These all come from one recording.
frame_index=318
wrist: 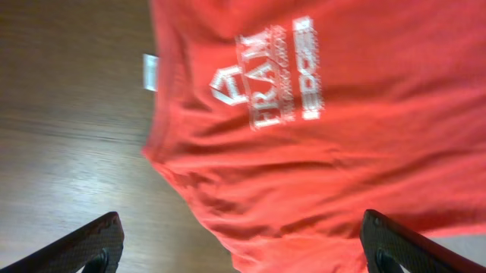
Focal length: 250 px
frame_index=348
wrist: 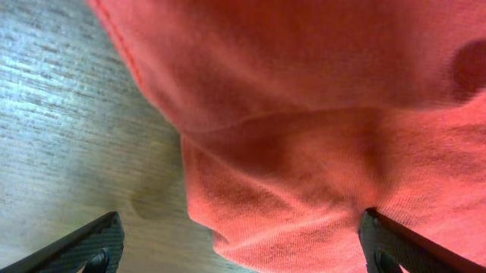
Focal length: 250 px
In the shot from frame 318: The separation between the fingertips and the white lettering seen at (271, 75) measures 17.2 cm.
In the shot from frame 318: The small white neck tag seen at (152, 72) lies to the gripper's left.
